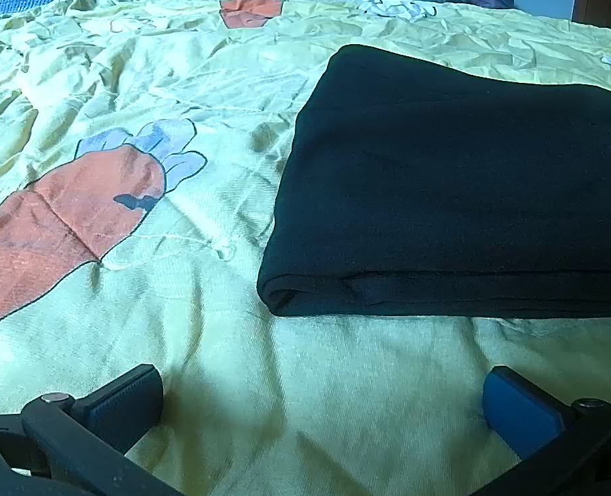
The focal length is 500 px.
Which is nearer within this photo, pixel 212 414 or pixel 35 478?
pixel 35 478

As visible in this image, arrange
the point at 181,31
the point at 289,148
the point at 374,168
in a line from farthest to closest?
1. the point at 181,31
2. the point at 289,148
3. the point at 374,168

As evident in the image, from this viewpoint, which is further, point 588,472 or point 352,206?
point 352,206

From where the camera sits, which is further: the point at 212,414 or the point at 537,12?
the point at 537,12

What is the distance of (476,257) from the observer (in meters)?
0.16

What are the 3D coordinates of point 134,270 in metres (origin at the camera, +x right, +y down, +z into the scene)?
(-0.071, 0.009, 0.198)

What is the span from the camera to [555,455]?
0.07 meters

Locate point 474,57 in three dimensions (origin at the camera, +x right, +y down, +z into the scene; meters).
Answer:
(0.148, -0.170, 0.403)

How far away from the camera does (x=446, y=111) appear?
23.4 cm

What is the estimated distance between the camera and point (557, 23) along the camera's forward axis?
1.916 ft

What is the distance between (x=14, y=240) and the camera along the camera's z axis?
8.52 inches

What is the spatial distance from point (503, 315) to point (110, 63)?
1.272ft

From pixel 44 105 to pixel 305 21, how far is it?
0.30 m

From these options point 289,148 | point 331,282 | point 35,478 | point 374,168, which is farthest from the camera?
point 289,148

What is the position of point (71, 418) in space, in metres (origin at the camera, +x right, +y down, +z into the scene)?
(-0.047, 0.034, 0.088)

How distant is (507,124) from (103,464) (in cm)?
22.7

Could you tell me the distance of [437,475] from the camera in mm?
125

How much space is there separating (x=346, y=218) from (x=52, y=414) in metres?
0.12

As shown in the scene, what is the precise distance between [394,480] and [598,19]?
270.4cm

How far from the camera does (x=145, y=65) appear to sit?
41.0 centimetres

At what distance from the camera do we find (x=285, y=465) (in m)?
0.13

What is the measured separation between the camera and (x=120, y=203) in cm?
23.6

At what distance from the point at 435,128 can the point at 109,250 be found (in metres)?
0.16
